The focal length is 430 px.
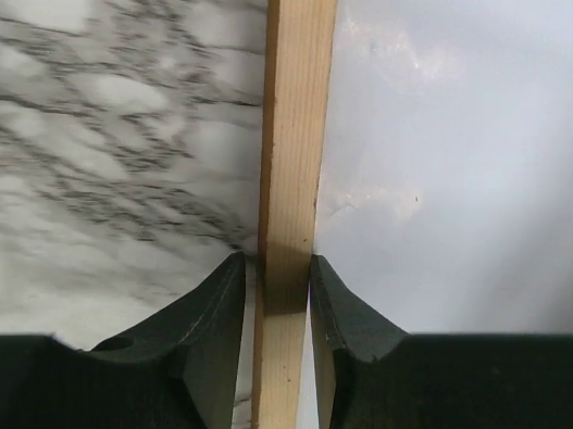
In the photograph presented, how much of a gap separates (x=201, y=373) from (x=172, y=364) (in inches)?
0.74

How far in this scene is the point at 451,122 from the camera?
0.147 metres

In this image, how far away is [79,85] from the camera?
122 millimetres

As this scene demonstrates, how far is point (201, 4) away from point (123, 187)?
0.197 ft

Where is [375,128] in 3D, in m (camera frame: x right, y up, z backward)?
(0.030, 0.029, -0.143)

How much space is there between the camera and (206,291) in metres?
0.109

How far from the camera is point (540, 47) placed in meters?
0.141

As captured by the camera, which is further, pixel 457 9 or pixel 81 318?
pixel 81 318

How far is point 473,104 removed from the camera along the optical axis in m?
0.146

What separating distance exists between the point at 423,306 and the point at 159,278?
10.8 centimetres

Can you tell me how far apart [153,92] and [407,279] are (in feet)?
0.385

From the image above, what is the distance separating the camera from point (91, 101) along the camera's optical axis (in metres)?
0.124

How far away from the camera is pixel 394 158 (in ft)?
0.488

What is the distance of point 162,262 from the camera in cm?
14.9

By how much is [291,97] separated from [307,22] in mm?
21

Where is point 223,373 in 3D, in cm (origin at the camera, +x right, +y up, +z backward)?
(-1.5, -3.8, -10.2)

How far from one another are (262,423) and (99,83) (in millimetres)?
137

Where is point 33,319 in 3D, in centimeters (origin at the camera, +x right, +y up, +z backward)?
(-8.8, -3.7, -15.0)

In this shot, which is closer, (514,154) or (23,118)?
(23,118)

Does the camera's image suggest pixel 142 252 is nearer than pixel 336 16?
No

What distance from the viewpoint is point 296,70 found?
120 mm
